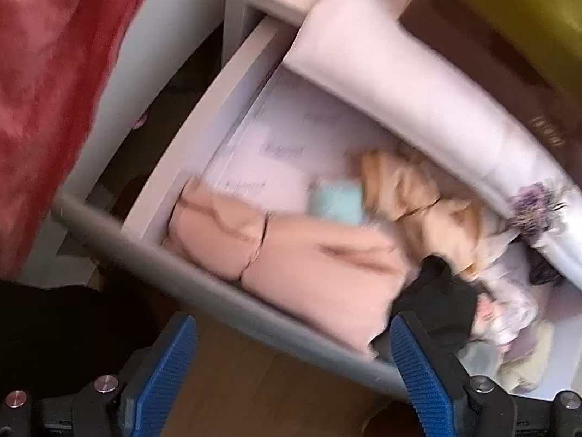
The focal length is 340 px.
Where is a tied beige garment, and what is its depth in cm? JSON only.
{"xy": [337, 276], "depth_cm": 20.7}
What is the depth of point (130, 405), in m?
0.06
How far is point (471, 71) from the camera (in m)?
0.20
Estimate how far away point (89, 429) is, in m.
0.05
